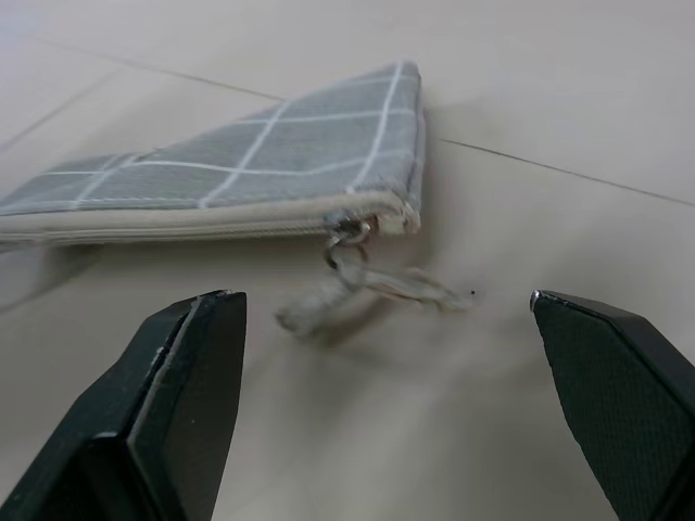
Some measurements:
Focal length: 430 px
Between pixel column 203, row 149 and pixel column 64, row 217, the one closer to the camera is pixel column 64, row 217.
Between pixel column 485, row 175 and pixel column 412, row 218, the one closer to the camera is pixel column 412, row 218.
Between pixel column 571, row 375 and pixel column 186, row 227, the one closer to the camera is pixel column 571, row 375.
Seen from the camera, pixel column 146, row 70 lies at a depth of 29 cm.
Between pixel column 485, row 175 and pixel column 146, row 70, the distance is 25 cm.
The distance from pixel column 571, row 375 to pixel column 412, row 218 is 5 cm.
